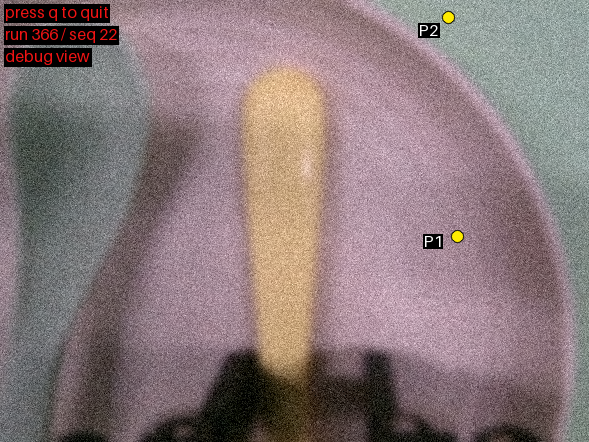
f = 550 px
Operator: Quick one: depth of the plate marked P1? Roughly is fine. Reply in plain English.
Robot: The camera is 0.15 m from the plate marked P1.
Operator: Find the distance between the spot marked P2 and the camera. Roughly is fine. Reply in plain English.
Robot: Somewhere near 0.15 m.
